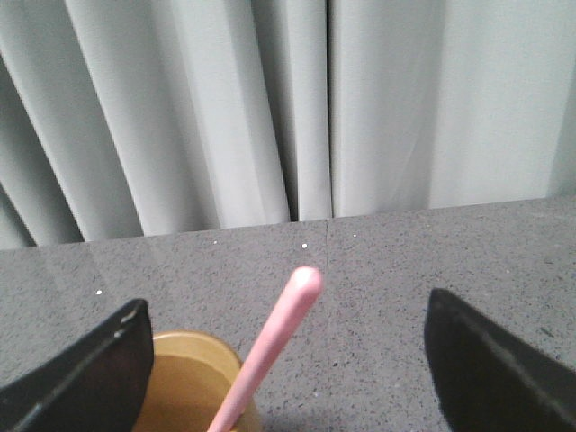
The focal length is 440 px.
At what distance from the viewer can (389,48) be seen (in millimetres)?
440

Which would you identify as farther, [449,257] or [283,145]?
[283,145]

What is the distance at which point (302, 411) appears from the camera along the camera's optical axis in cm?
31.6

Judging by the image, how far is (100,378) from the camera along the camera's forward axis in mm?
84

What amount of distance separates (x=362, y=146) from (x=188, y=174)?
0.703ft

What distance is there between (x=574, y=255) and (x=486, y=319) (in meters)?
0.389

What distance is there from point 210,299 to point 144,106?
0.722ft

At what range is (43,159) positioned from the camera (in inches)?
21.61

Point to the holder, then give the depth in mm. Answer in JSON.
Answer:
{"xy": [190, 382], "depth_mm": 226}

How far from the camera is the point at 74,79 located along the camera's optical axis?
1.601ft

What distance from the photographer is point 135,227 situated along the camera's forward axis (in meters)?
0.590

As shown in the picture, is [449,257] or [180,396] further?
[449,257]

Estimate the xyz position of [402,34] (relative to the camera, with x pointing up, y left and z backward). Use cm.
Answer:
(16.8, -11.6, -43.9)

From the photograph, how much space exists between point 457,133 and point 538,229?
0.431 feet

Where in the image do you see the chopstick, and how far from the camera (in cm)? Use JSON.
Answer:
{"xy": [271, 346], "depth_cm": 13.6}

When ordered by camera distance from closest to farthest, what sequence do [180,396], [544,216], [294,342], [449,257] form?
[180,396] < [294,342] < [449,257] < [544,216]

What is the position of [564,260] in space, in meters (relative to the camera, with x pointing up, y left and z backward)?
(-0.050, -0.256, -0.409)

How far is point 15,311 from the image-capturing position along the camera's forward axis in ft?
1.528

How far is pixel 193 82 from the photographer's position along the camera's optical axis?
0.473 metres
